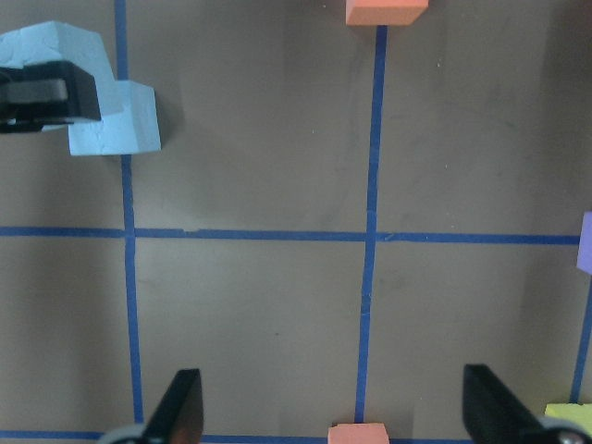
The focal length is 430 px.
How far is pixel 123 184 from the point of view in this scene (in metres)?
0.43

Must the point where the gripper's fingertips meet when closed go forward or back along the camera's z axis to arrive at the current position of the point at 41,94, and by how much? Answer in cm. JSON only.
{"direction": "forward", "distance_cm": 6.4}

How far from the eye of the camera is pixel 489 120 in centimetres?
41.3

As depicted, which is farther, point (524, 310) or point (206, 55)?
point (524, 310)

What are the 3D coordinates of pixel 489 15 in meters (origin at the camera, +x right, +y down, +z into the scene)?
(0.176, -0.190, 0.394)

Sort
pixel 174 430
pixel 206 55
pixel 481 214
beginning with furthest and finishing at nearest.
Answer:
pixel 481 214
pixel 206 55
pixel 174 430

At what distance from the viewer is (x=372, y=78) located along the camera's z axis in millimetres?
406

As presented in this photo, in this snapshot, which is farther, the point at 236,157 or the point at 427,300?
the point at 427,300

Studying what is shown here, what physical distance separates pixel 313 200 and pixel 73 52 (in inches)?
9.32

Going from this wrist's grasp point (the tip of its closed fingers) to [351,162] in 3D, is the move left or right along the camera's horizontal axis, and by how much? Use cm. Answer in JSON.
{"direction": "right", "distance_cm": 4.1}

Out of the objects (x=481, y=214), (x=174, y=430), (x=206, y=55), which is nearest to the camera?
(x=174, y=430)

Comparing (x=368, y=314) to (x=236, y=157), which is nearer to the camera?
(x=236, y=157)

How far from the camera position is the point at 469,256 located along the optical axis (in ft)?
1.44

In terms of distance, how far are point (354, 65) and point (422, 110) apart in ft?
0.25

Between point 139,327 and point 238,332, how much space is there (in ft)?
0.35

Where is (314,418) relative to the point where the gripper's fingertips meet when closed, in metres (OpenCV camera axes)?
(0.006, 0.161, 0.318)

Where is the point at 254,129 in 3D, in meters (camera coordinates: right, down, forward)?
(-0.042, -0.090, 0.416)

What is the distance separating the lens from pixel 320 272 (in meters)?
0.44

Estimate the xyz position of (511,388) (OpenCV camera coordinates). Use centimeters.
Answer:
(23.3, 18.3, 46.9)

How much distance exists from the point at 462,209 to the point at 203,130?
0.27 meters

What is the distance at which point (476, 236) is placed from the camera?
436 millimetres

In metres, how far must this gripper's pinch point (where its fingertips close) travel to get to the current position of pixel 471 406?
0.05

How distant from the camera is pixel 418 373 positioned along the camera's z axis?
466 mm

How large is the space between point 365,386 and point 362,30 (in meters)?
0.36

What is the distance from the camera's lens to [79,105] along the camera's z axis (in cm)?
24.9

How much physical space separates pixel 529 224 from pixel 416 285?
0.419 ft

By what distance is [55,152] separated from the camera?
1.384ft
